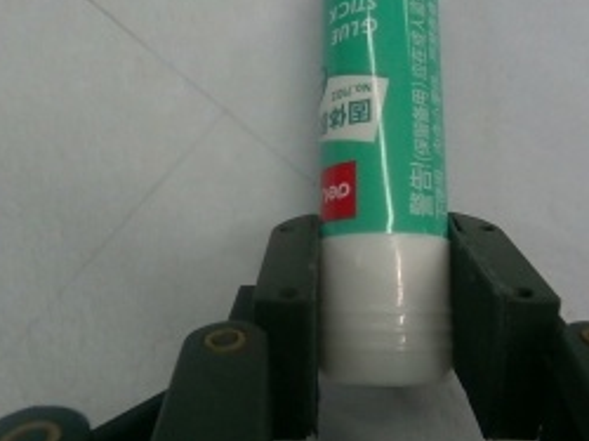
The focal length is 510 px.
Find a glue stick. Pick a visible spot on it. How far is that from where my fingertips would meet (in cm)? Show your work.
Where the fingertips would meet: pixel (376, 258), depth ≈ 11.2 cm
Glue stick: pixel (382, 203), depth ≈ 8.6 cm
Ahead = object depth − fingertip depth = 8.6 − 11.2 = -2.6 cm
Right of the fingertips ≈ -0.1 cm
Down from the fingertips ≈ -1.1 cm
Distance = √(ahead² + right² + down²) = √((-2.6)² + (-0.1)² + (-1.1)²) = 2.8 cm
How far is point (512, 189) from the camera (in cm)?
11.9
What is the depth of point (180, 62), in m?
0.125
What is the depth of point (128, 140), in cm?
12.2
